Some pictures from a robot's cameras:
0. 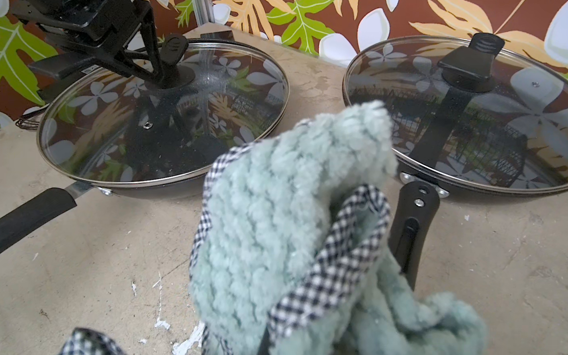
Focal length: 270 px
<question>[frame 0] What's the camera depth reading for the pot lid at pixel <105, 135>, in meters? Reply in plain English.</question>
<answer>Measured from the camera, the pot lid at pixel <105, 135> is 0.331 m away.</answer>
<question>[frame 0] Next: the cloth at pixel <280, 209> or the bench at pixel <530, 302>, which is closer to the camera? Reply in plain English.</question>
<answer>Of the cloth at pixel <280, 209> and the bench at pixel <530, 302>, the camera is closer to the cloth.</answer>
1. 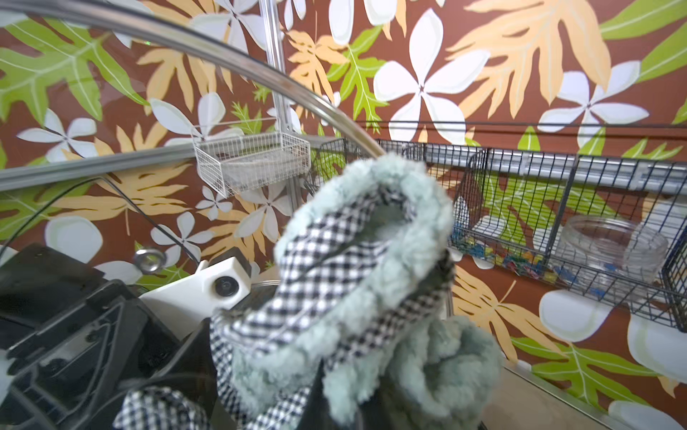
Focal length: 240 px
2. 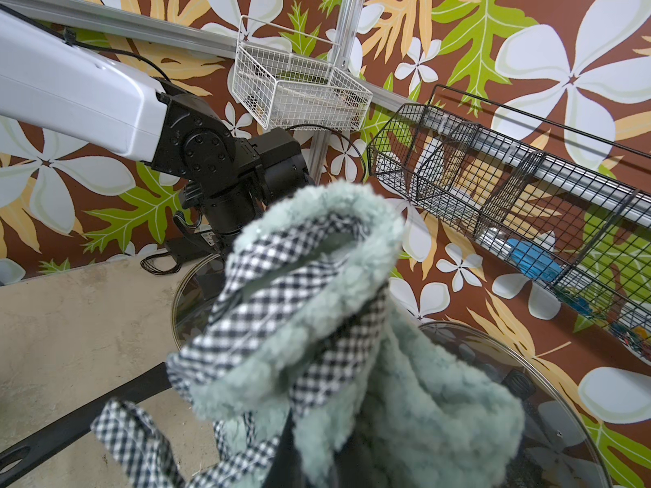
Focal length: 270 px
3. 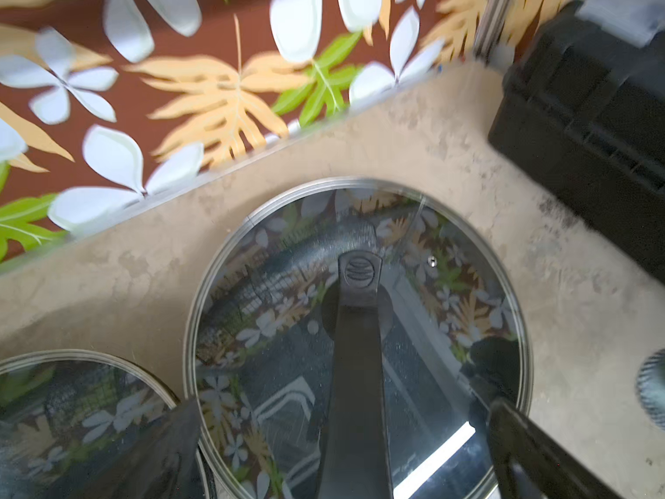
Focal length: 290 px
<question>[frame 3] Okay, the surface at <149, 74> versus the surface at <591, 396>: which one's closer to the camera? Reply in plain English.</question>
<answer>Of the surface at <149, 74> and the surface at <591, 396>, the lower depth value goes to the surface at <591, 396>.</answer>
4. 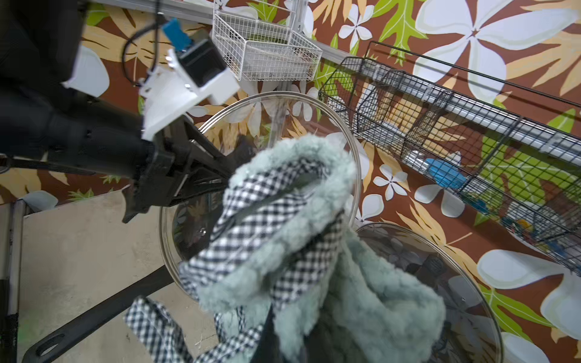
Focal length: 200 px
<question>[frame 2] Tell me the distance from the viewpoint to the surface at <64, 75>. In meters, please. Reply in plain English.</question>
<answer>From the lens, the surface at <64, 75> is about 0.167 m away.</answer>
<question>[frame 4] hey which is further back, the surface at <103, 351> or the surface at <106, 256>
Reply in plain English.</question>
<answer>Checking the surface at <103, 351> against the surface at <106, 256>, the farther from the camera turns out to be the surface at <106, 256>.</answer>
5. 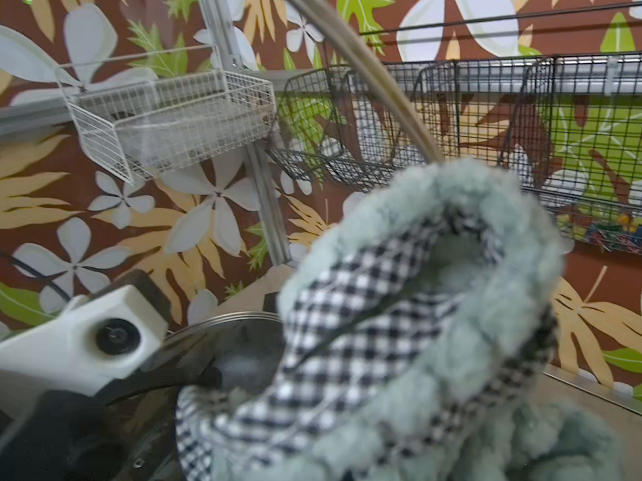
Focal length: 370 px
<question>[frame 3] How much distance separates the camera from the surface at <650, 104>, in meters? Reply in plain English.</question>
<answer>The distance between the lens and the surface at <650, 104> is 0.288 m.</answer>
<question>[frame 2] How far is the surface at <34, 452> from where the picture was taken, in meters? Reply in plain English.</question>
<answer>The image puts the surface at <34, 452> at a depth of 0.234 m.</answer>
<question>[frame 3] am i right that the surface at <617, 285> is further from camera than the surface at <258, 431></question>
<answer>Yes</answer>
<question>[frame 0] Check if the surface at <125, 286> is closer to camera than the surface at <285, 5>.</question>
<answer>Yes</answer>
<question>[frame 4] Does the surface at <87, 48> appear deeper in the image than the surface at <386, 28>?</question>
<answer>No</answer>
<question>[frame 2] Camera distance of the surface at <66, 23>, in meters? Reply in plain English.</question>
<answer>Measured from the camera, the surface at <66, 23> is 0.364 m away.</answer>
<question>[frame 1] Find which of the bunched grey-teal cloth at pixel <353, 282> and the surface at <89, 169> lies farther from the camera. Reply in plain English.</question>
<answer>Between the bunched grey-teal cloth at pixel <353, 282> and the surface at <89, 169>, the greater distance from the camera belongs to the surface at <89, 169>.</answer>
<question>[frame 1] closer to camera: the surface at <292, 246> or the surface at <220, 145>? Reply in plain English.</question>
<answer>Weighing the surface at <292, 246> against the surface at <220, 145> for camera distance, the nearer is the surface at <292, 246>.</answer>
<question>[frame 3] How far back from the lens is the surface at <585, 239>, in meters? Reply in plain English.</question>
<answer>The surface at <585, 239> sits 0.395 m from the camera.</answer>
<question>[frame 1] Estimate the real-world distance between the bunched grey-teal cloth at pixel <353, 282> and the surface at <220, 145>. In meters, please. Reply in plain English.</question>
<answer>distance from the bunched grey-teal cloth at pixel <353, 282> to the surface at <220, 145> is roughly 0.709 m</answer>
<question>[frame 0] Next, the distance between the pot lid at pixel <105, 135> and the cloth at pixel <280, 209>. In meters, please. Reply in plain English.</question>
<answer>The vector from the pot lid at pixel <105, 135> to the cloth at pixel <280, 209> has a length of 0.338 m.</answer>
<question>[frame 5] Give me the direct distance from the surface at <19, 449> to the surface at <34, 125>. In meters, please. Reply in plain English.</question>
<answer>The surface at <19, 449> and the surface at <34, 125> are 0.597 m apart.</answer>
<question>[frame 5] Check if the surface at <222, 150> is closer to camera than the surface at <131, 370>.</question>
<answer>No</answer>
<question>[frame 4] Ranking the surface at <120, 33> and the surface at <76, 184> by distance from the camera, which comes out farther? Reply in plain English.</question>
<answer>Measured from the camera, the farther of the surface at <120, 33> and the surface at <76, 184> is the surface at <76, 184>.</answer>
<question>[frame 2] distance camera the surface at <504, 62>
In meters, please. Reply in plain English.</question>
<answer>The surface at <504, 62> is at a depth of 0.469 m.</answer>
